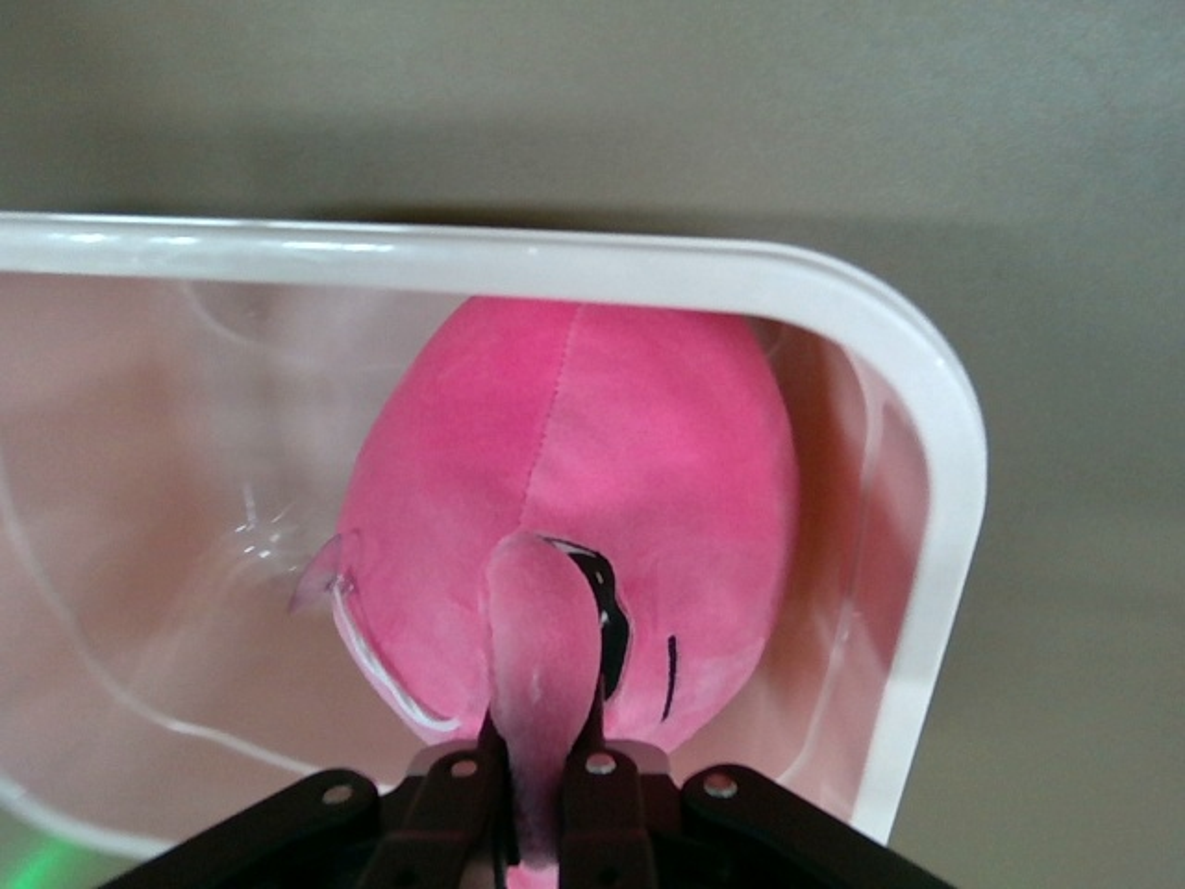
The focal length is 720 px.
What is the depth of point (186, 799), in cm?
28.7
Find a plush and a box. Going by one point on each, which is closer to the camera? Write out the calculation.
Plush: at (569, 513), depth ≈ 16.2 cm
Box: at (199, 369), depth ≈ 32.9 cm
Compare the depths: 16.2 < 32.9
Closer: plush
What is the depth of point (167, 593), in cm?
33.4
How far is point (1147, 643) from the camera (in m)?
0.32
